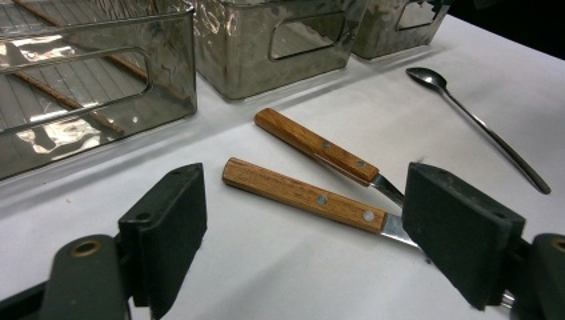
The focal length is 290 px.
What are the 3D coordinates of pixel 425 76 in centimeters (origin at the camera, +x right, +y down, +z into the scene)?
(15.5, -9.1, 31.2)

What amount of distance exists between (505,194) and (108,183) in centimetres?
26.9

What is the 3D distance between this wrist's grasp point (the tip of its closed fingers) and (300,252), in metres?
0.059

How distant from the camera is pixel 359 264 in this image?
0.508 ft

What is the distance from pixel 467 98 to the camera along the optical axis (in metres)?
0.306

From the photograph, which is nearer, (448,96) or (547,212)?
(547,212)

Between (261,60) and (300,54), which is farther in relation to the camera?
(300,54)

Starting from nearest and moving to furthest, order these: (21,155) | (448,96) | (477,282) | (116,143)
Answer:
(477,282) < (21,155) < (116,143) < (448,96)

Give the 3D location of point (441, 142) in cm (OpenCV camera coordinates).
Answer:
(13.5, -1.6, 24.5)

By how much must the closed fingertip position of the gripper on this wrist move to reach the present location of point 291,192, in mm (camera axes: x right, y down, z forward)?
(-4, 11, 56)

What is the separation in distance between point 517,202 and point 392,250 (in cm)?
11.7

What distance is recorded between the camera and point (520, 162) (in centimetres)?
23.3

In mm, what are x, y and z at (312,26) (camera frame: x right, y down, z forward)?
(28, -127, 272)

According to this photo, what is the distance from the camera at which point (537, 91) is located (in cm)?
34.5

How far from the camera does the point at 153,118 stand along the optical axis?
0.195m

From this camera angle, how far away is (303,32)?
26.8cm

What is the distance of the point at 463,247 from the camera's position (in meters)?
0.073

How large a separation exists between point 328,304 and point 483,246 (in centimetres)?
9.0

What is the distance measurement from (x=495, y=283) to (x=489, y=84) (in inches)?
14.01

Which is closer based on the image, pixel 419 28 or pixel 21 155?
pixel 21 155

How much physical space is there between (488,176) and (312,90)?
16.0cm

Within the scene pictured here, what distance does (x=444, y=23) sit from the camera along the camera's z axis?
47.4 cm

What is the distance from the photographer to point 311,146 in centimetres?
19.5

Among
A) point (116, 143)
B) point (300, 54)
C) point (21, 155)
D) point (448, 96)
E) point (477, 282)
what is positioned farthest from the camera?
point (448, 96)

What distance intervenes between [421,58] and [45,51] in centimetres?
37.4

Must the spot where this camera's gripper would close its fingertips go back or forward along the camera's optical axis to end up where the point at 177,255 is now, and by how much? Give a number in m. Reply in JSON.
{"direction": "back", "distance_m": 0.040}

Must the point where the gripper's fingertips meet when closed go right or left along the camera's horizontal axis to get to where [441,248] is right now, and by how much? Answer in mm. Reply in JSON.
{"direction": "right", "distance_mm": 35}
